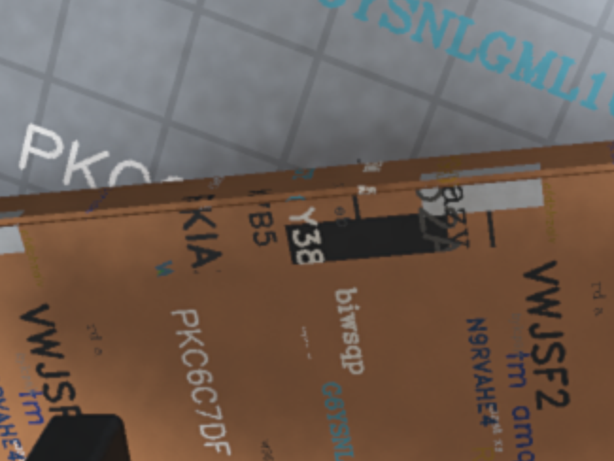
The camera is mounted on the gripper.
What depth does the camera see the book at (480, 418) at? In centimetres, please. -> 19.2 centimetres
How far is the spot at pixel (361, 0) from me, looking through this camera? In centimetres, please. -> 17.8 centimetres
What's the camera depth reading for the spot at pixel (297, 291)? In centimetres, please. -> 18.8 centimetres
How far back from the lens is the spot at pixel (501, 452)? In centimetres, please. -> 19.4 centimetres
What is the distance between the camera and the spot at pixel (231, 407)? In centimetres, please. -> 19.8 centimetres
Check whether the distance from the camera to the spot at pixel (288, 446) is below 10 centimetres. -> no
